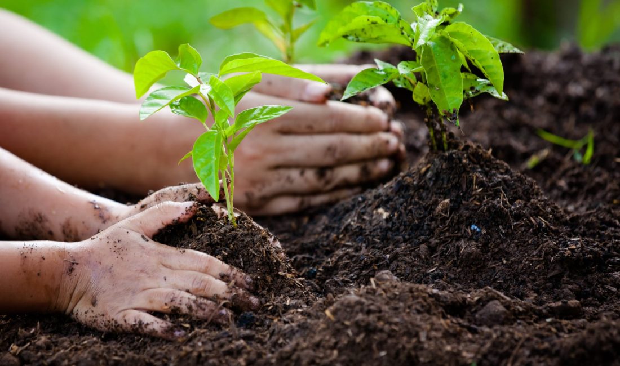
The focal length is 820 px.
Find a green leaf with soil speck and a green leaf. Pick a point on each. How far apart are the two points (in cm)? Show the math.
Green leaf with soil speck: at (443, 74), depth ≈ 59.1 cm
Green leaf: at (261, 67), depth ≈ 57.7 cm
Gap across the image ≈ 13.0 cm
Depth gap = 59.1 - 57.7 = 1.4 cm
Total distance = √(gap across the image² + depth gap²) = √(13.0² + 1.4²) = 13.1 cm
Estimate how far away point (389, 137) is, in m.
0.843
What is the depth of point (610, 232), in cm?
65.0
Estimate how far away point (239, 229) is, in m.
0.623
